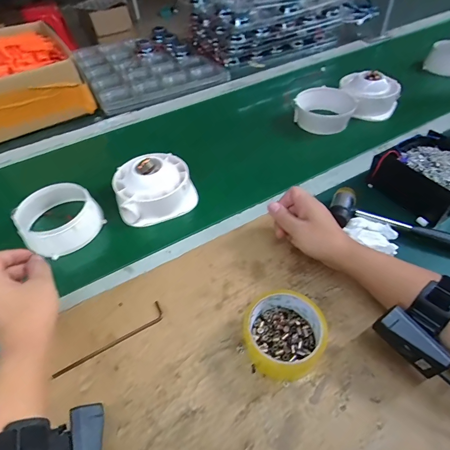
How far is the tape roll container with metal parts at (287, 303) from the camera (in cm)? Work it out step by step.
Edge pixels: (285, 290), (285, 381)
Actual size ≈ 10.6 cm
Size in the image = 381 - 290 = 91 px
Focal length ≈ 310 px
Distance from the camera = focal length · actual size / size in the image = 310 · 10.6 / 91 = 36.1 cm
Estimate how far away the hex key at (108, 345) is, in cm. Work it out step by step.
Edge pixels: (53, 379), (159, 304)
Actual size ≈ 15.8 cm
Size in the image = √((159 - 53)² + (379 - 304)²) = 130 px
Distance from the camera = focal length · actual size / size in the image = 310 · 15.8 / 130 = 37.7 cm
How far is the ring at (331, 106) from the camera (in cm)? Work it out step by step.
Edge pixels: (294, 108), (356, 108)
Actual size ≈ 14.5 cm
Size in the image = 356 - 294 = 62 px
Distance from the camera = focal length · actual size / size in the image = 310 · 14.5 / 62 = 72.5 cm
